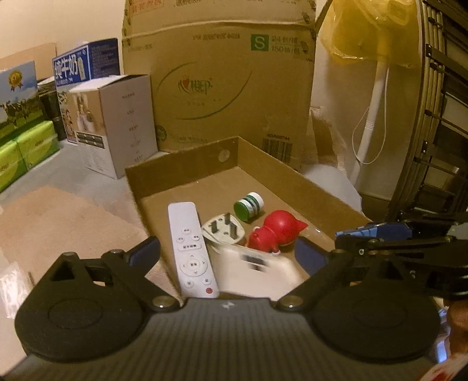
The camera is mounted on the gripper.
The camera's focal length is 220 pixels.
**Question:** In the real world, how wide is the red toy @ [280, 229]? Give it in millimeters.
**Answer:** 39 mm

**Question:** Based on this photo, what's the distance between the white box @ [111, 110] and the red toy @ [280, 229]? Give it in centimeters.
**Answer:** 33.3 cm

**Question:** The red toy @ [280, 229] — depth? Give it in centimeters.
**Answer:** 24.5 cm

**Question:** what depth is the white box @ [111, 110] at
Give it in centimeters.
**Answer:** 32.8 cm

